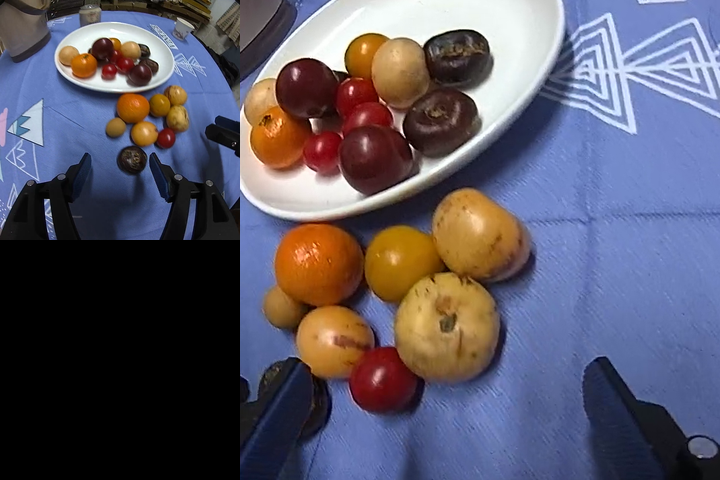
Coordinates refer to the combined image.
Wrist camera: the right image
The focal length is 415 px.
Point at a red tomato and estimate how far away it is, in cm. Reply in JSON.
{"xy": [384, 379], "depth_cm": 17.6}
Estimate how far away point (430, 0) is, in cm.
30.4
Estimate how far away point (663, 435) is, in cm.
7.7
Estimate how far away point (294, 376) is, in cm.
10.5
